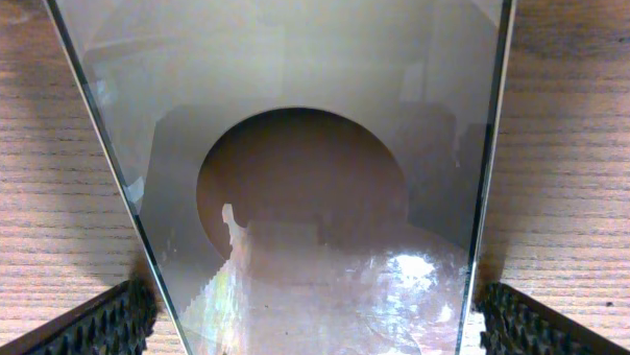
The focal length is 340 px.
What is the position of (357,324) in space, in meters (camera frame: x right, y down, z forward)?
(0.012, 0.041, 0.094)

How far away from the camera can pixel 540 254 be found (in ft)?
0.29

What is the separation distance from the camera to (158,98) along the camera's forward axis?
0.07m

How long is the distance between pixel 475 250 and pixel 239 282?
61 millimetres

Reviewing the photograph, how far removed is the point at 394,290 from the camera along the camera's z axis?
8.7 cm

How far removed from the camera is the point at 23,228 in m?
0.09

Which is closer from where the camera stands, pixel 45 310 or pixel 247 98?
pixel 247 98

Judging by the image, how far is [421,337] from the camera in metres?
0.10

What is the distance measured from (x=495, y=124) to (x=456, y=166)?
1.3 centimetres

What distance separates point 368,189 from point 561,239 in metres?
0.06

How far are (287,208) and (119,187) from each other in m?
0.04

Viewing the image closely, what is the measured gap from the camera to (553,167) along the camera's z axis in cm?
7.6

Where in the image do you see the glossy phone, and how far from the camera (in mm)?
(322, 202), 76 mm

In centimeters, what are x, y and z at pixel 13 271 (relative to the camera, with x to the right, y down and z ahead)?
(-8.3, 2.6, 9.5)

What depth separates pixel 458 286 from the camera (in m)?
0.09

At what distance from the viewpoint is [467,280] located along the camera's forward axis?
0.289ft

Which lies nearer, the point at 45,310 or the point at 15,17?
the point at 15,17

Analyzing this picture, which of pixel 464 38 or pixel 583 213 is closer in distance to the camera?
pixel 464 38
